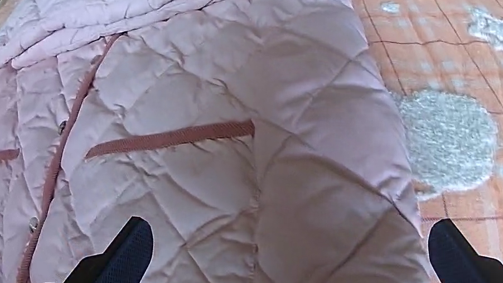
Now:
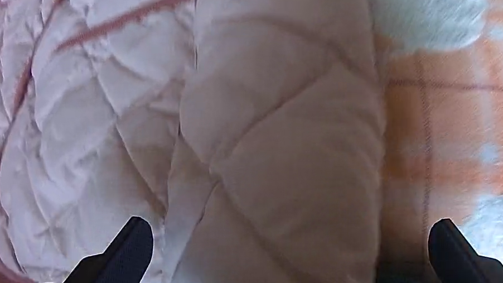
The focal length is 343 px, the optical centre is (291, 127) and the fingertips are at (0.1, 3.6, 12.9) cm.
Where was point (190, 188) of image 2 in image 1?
out of view
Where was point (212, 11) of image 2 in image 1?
[273, 149]
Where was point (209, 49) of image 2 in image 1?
[276, 188]
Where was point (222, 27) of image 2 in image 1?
[287, 168]
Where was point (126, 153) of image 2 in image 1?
[207, 280]
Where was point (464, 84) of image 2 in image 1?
[479, 216]
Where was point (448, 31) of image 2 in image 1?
[466, 172]
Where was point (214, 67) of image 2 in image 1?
[288, 209]
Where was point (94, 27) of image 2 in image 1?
[139, 136]
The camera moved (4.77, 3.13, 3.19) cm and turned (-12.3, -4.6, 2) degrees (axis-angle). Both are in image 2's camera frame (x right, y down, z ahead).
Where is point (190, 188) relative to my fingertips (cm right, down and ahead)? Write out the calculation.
Same point in image 1: out of view, so can't triangulate
Estimated depth ≈ 12.3 cm
Right of the camera ≈ -3.8 cm
Down from the camera ≈ 2.3 cm
Offset = (right, down, depth) - fingertips = (-3.8, 2.3, 12.3) - (0.1, 3.6, 12.9) = (-3.9, -1.3, -0.6) cm
Between the fingers? maybe
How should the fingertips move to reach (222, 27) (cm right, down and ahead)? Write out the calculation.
Same point in image 1: (287, 168)
Lens distortion: small
Without the rotation = (287, 168) rotated by (12.3, 4.6, -2) degrees = (315, 94)
Parallax in x = 315 - 222 = 93 px
Pixels from centre = 315 - 291 = 24 px
Depth = (focal length × move right - pixels from centre × move ahead) / parallax = (343 × 4.77 - 24 × 3.19) / 93 = (1636.11 - 76.56) / 93 = 1559.55 / 93 = 16.8 cm
Right of the camera ≈ -3.5 cm
Down from the camera ≈ -5.1 cm
Offset = (right, down, depth) - fingertips = (-3.5, -5.1, 16.8) - (0.1, 3.6, 12.9) = (-3.6, -8.7, 3.9) cm
Between the fingers? no
